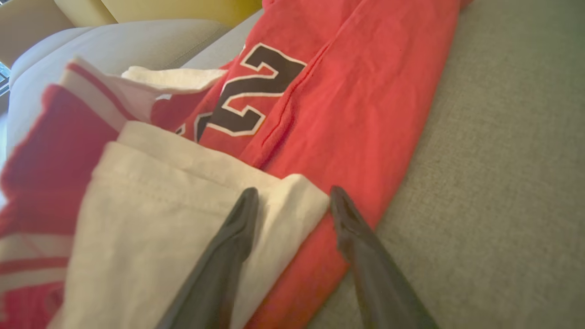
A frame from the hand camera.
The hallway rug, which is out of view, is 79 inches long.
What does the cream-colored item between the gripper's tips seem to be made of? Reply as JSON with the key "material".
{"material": "fabric"}
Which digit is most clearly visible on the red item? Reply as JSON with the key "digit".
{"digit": "2"}
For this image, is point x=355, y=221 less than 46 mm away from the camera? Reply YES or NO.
NO.
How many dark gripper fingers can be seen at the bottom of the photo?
Two fingers
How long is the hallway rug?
The hallway rug is 79 inches long.
